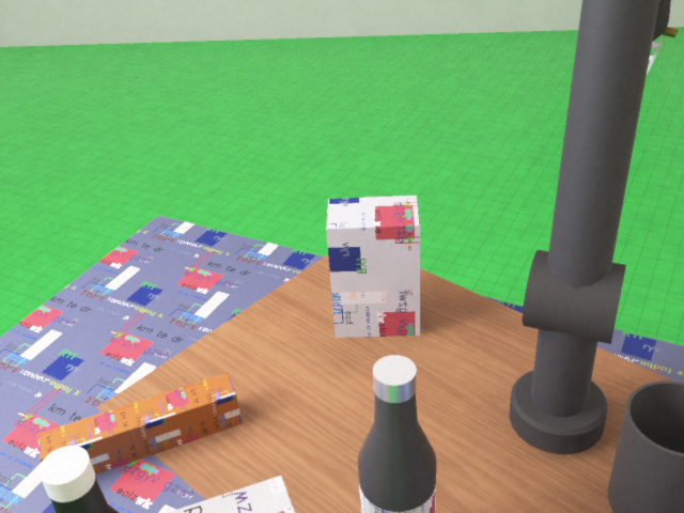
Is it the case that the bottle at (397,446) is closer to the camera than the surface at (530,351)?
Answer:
Yes
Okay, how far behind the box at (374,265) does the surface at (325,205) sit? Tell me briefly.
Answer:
Something like 155.3 cm.
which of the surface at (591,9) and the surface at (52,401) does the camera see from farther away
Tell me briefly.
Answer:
The surface at (52,401), by depth.
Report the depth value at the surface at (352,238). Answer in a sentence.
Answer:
It's 82.0 cm away.
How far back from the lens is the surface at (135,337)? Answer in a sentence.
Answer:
That's 92.7 cm.
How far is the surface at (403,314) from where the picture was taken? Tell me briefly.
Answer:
87.9 cm from the camera.
